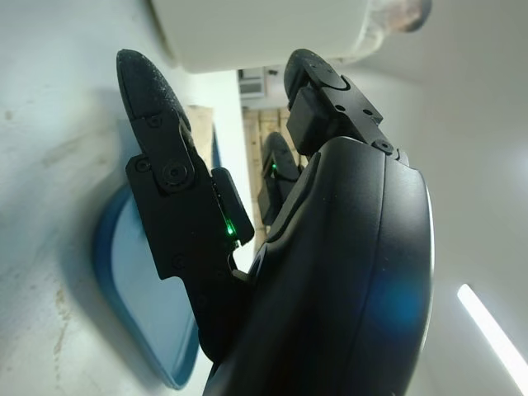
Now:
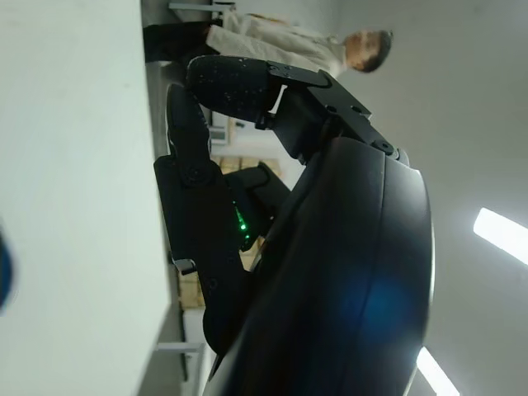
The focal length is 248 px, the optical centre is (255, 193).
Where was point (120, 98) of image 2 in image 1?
[232, 81]
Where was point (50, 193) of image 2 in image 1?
[223, 161]
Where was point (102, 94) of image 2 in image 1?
[228, 82]
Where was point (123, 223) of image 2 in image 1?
[240, 178]
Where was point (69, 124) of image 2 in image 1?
[222, 112]
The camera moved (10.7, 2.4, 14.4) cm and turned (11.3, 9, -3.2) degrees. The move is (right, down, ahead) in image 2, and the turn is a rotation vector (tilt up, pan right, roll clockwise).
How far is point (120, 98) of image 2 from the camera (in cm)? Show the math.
Same point in image 1: (232, 81)
Lens distortion: small
Corrected for the turn = (232, 81) rotated by (-11.3, -9, 3.2) degrees = (199, 132)
Parallax in x = 199 - 120 = 79 px
Pixels from centre = 199 - 255 = -56 px
Depth = (focal length * move right - pixels from centre * move ahead) / parallax = (248 * 10.7 - (-56) * 14.4) / 79 = (2653.6 - (-806.4)) / 79 = 3460 / 79 = 43.8 cm
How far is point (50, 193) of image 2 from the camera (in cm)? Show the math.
Same point in image 1: (223, 161)
Lens distortion: small
Corrected for the turn = (223, 161) rotated by (-11.3, -9, 3.2) degrees = (183, 207)
Parallax in x = 183 - 50 = 133 px
Pixels from centre = 183 - 255 = -72 px
Depth = (focal length * move right - pixels from centre * move ahead) / parallax = (248 * 10.7 - (-72) * 14.4) / 133 = (2653.6 - (-1036.8)) / 133 = 3690.4 / 133 = 27.7 cm
